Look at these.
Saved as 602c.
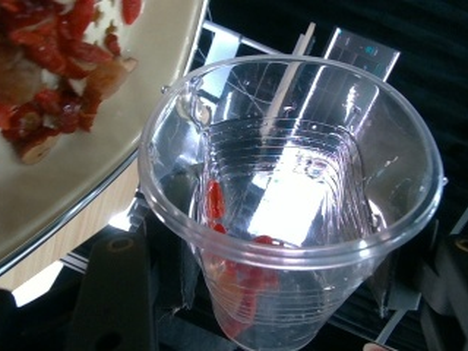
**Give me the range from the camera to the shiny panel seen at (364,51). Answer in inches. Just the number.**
66

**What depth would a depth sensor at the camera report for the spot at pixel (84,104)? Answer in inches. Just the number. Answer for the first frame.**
4

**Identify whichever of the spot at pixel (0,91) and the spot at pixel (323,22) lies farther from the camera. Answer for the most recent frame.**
spot at pixel (323,22)

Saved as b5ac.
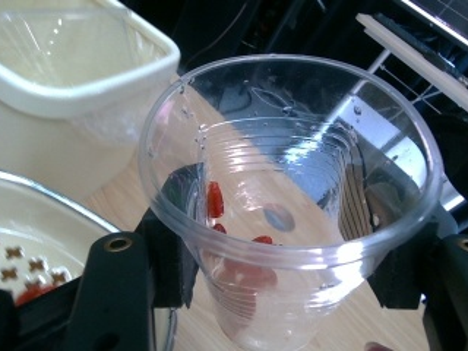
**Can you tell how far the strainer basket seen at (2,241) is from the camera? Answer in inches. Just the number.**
6

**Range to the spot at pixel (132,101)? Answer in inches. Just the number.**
10

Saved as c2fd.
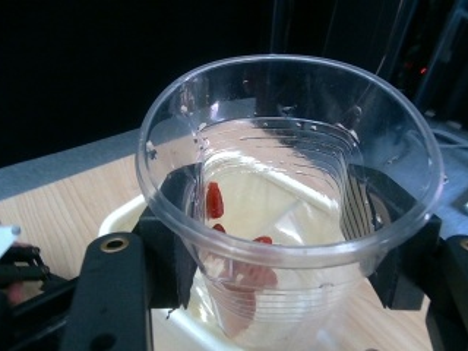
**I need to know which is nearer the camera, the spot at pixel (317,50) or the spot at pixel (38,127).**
spot at pixel (38,127)

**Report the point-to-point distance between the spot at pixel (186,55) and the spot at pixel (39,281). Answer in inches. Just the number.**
45

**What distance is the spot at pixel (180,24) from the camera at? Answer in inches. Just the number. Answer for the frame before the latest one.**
60

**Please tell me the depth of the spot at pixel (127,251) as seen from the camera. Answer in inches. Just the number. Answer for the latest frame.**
3

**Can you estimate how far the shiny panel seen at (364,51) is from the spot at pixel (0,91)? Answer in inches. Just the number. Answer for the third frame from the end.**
74

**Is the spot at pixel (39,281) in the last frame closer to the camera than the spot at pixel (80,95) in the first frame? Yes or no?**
no

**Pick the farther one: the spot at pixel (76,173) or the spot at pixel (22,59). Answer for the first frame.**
spot at pixel (76,173)

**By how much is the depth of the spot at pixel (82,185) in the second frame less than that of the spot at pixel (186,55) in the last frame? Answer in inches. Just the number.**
40

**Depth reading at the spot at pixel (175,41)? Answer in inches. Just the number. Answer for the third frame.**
49

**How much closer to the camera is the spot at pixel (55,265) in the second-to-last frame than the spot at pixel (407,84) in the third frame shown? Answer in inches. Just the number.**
56

